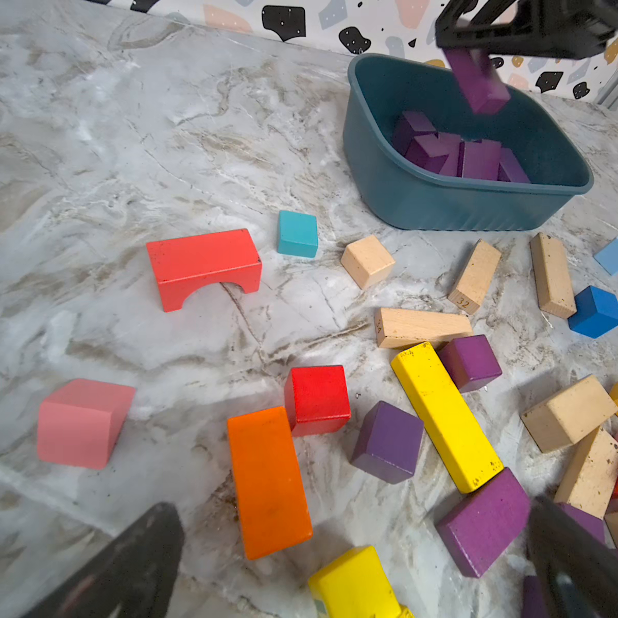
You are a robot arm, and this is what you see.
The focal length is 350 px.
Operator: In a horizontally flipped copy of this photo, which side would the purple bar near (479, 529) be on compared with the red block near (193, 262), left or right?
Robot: left
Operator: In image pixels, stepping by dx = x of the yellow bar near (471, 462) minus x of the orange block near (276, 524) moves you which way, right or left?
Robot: right
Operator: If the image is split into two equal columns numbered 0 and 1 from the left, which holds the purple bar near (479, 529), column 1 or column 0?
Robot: column 1
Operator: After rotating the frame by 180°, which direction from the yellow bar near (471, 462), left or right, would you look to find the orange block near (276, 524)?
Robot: right
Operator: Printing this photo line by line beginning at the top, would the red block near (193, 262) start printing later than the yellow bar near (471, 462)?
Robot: no
